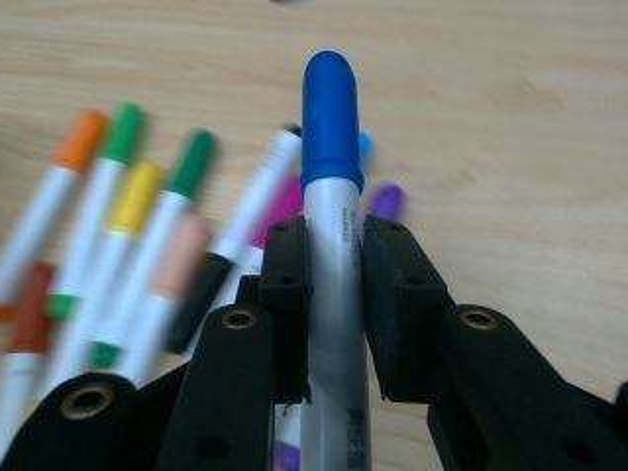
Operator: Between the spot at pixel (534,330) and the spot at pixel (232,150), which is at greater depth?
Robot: spot at pixel (232,150)
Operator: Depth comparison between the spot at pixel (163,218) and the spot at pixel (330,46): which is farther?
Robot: spot at pixel (330,46)
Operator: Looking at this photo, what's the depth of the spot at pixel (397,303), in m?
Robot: 0.076
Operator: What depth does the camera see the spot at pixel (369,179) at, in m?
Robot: 0.231
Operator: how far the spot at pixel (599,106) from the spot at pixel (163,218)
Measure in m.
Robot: 0.245
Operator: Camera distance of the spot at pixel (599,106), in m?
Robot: 0.245
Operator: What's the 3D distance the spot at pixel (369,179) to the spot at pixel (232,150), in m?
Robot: 0.082
